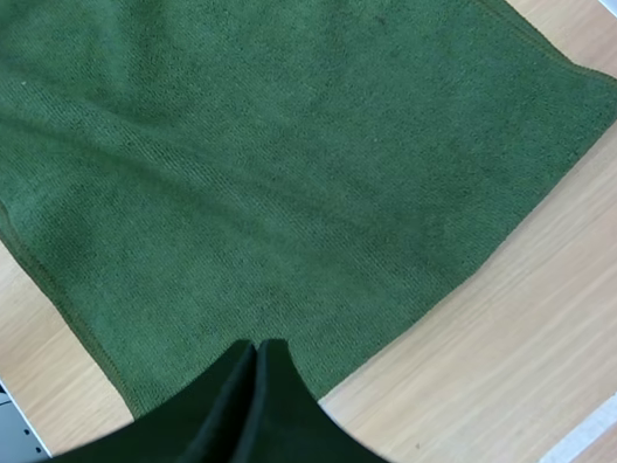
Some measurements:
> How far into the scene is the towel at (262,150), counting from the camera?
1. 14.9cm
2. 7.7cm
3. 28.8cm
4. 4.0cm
3
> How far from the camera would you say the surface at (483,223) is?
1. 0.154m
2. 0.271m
2
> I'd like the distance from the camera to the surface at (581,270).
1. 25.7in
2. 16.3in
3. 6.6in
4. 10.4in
4
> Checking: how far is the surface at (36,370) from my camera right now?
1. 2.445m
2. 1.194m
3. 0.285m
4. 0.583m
3
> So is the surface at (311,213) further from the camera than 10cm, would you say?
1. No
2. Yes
2
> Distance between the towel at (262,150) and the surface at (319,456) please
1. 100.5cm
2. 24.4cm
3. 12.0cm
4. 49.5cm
2
